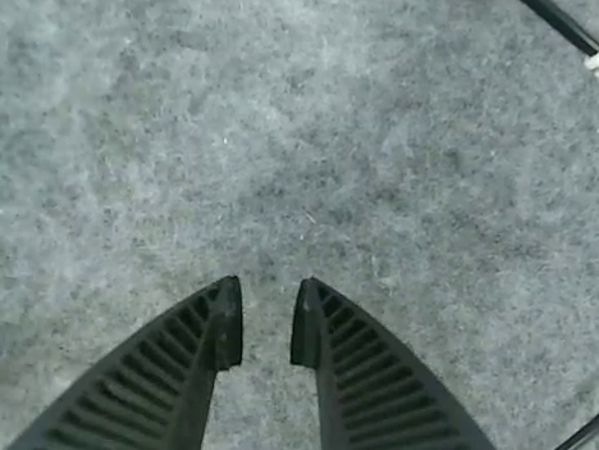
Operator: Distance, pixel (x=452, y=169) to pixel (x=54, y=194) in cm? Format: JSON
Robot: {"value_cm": 10.4}
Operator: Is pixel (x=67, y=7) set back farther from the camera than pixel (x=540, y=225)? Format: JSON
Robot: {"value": false}
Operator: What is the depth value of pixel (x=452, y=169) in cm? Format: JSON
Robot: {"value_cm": 15.9}
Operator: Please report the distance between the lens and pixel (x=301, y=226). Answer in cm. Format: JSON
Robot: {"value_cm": 15.3}
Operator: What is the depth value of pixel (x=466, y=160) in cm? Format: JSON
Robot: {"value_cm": 15.9}
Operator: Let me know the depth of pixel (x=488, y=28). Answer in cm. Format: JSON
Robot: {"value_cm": 15.7}
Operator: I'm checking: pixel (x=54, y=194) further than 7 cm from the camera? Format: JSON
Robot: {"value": true}
